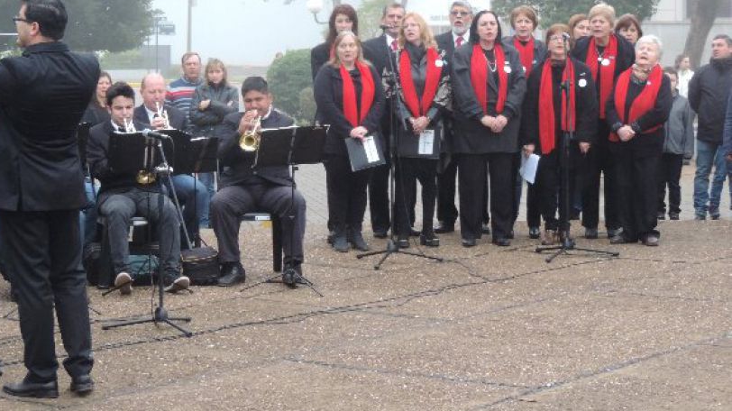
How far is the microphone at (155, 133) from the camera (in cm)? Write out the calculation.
Edges: (139, 132), (169, 135)
Actual size across the view ≈ 20.9 cm
Size in the image = sqrt((169 - 139)^2 + (135 - 132)^2) = 30 px
Focal length ≈ 1430 px
Depth = focal length * actual size / size in the image = 1430 * 20.9 / 30 = 996.2 cm
